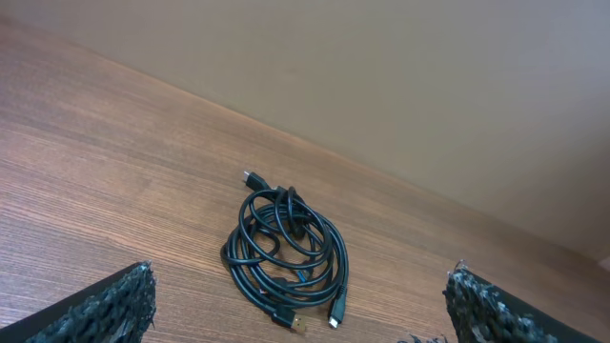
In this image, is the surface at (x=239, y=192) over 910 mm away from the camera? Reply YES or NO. NO
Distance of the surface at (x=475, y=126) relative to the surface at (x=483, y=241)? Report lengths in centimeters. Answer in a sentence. A straight line from the surface at (x=483, y=241) to the surface at (x=475, y=126) would be 23.5 cm long.
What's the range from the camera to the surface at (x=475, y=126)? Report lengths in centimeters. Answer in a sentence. Looking through the camera, the surface at (x=475, y=126) is about 63.5 cm away.
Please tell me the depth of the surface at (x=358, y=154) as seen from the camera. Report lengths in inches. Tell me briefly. The depth of the surface at (x=358, y=154) is 26.2 in.
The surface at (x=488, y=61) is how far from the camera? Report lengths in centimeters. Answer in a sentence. From the lens, the surface at (x=488, y=61) is about 56.6 cm away.
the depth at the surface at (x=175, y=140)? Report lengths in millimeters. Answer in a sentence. The surface at (x=175, y=140) appears at a camera distance of 431 mm.
